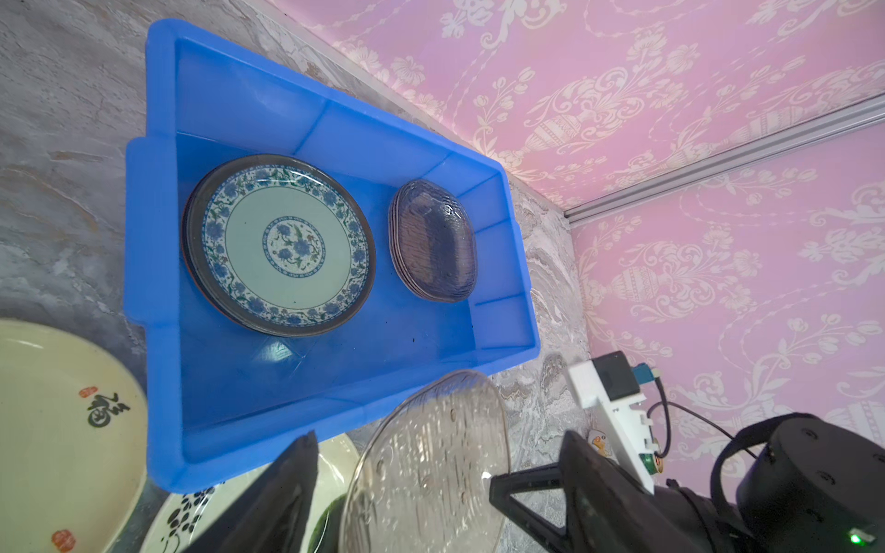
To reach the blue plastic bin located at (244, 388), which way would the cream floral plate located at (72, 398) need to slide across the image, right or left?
right
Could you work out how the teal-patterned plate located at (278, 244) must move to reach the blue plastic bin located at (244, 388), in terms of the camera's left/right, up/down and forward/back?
left 0.015m, down 0.107m, back 0.022m
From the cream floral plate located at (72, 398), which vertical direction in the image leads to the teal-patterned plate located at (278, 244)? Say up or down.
up
